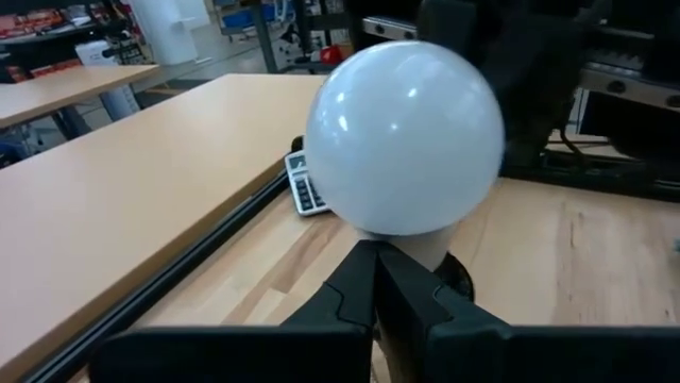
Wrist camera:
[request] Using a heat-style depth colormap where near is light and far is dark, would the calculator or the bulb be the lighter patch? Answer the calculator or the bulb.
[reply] the bulb
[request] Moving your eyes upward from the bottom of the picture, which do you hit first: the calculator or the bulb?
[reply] the calculator
